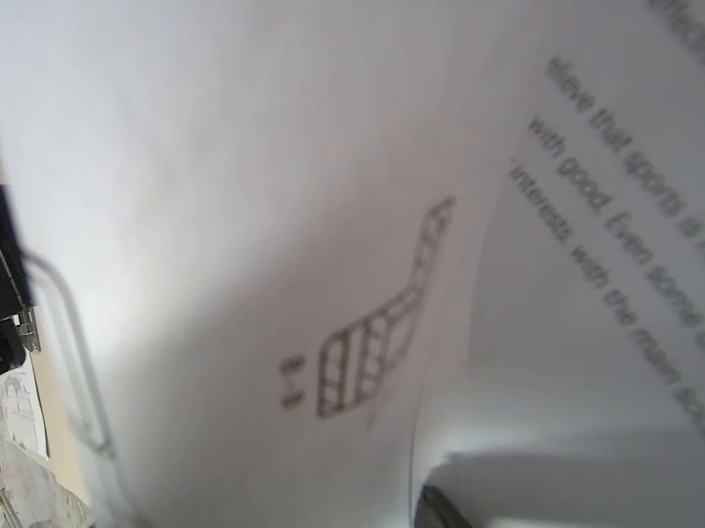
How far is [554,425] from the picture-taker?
7.9cm

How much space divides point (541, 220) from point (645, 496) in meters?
0.043

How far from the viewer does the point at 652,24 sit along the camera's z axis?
6.5 cm

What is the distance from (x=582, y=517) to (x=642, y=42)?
0.232 ft

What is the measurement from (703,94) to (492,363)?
4.7 cm

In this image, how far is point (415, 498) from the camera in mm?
98

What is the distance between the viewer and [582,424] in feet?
0.250

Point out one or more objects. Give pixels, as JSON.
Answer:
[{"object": "bowed drawing file", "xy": [240, 230]}]

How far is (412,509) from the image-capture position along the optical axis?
0.327 feet

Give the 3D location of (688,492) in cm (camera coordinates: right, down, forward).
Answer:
(4.9, 3.2, 7.0)

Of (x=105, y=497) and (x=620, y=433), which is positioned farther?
(x=620, y=433)

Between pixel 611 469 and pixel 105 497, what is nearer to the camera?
pixel 105 497

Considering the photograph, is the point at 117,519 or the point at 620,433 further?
the point at 620,433

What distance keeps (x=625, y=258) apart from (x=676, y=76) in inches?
0.92

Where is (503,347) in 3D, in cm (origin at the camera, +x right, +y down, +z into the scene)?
(2.7, 1.4, 8.2)

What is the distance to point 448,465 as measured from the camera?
0.092 m

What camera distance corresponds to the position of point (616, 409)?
7.3 centimetres

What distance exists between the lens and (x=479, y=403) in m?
0.086
